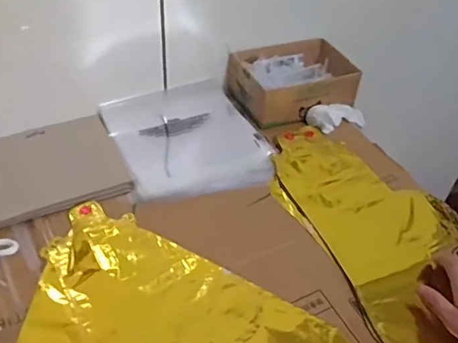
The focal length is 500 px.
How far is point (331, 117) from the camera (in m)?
0.80
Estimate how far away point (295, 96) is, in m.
0.79
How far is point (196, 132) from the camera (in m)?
0.73
